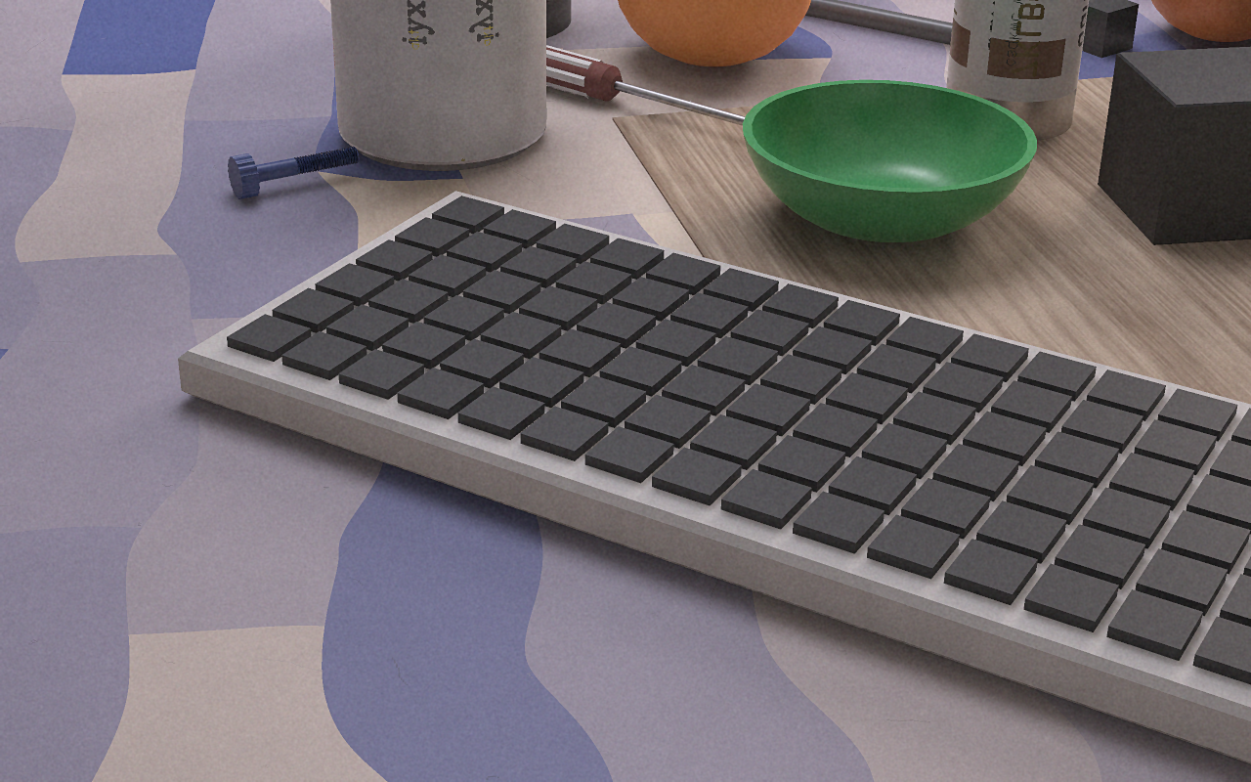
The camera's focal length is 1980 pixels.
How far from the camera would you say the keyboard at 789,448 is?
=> 49.1 cm
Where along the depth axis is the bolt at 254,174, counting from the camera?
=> 65.1 cm
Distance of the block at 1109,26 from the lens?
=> 78.4 cm
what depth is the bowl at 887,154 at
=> 67.6 cm
